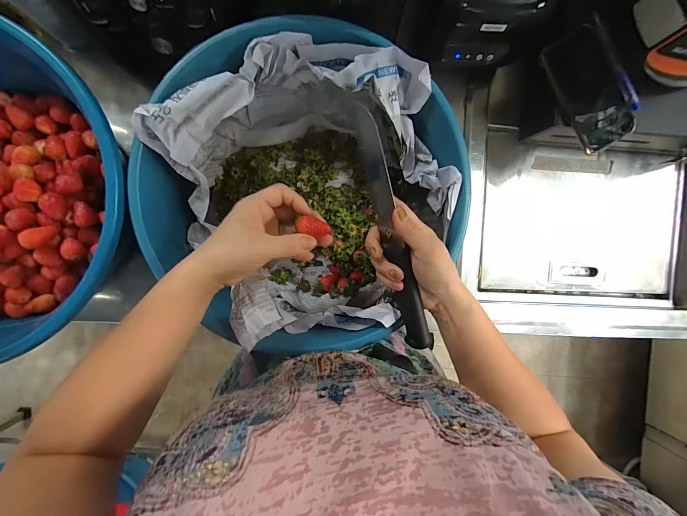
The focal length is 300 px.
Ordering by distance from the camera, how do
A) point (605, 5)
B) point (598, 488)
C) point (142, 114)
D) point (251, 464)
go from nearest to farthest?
point (251, 464), point (598, 488), point (142, 114), point (605, 5)

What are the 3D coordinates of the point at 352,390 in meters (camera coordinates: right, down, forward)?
(0.007, 0.096, 0.217)

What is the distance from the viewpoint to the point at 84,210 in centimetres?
37.7

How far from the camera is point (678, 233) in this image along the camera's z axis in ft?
1.78

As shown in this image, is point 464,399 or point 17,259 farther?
point 17,259

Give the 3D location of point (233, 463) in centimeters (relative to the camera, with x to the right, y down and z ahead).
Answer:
(-6.2, 11.5, 16.8)

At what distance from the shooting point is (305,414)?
0.630 feet

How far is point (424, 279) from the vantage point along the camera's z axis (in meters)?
0.30

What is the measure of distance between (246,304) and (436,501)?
0.22 metres

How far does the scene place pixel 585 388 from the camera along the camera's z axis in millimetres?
1328

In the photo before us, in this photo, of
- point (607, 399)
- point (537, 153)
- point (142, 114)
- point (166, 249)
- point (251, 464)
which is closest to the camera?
point (251, 464)

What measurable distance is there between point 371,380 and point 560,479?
4.78 inches

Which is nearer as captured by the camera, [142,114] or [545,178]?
[142,114]

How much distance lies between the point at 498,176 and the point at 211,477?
55.7 cm

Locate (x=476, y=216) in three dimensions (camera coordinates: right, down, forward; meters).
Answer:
(0.229, -0.071, 0.517)

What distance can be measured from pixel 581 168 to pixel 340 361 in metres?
0.54

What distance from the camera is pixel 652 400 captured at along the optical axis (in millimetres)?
1560

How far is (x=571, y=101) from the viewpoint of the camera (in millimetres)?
420

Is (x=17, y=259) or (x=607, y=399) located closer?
(x=17, y=259)

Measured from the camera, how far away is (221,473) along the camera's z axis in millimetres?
164

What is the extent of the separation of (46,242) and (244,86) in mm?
312

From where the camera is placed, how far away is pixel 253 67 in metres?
0.33

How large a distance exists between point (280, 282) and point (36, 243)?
294 mm
